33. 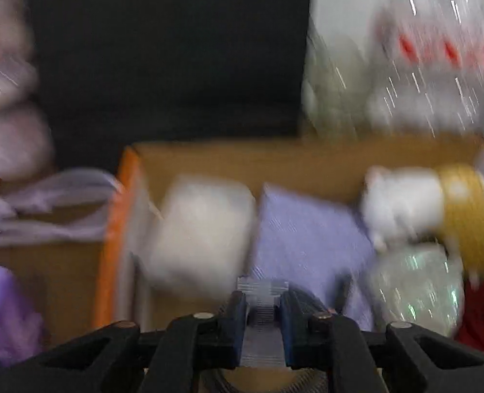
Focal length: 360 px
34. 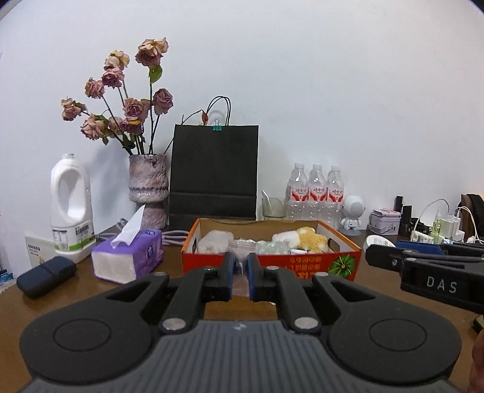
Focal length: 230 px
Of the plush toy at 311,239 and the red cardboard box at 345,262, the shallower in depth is the red cardboard box.
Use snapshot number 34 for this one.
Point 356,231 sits 69.8 cm from the camera.
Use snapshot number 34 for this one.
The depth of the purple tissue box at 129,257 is 33.8 cm.
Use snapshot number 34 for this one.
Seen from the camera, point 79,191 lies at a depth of 41.8 cm.
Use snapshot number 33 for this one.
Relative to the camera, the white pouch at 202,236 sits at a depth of 25.1 cm.
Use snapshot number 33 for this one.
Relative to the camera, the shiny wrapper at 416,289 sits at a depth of 19.1 cm.
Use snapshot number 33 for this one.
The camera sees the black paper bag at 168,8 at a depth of 26.9 cm.
